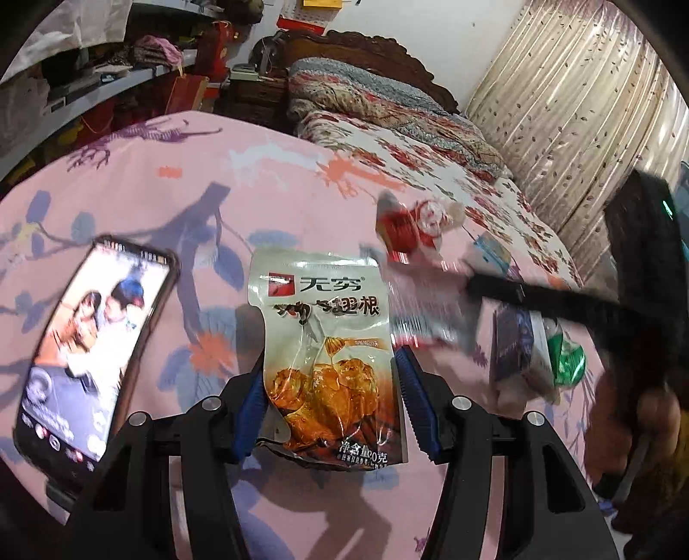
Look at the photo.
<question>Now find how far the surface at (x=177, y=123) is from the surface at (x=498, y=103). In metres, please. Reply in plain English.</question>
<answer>It's about 2.41 meters.</answer>
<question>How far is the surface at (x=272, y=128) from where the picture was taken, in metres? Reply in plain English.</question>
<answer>Roughly 1.47 meters from the viewpoint.</answer>
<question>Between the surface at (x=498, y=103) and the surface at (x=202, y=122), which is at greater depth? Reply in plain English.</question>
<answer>The surface at (x=498, y=103), it's more distant.</answer>
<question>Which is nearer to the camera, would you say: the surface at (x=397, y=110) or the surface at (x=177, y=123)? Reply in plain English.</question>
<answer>The surface at (x=177, y=123) is closer.</answer>
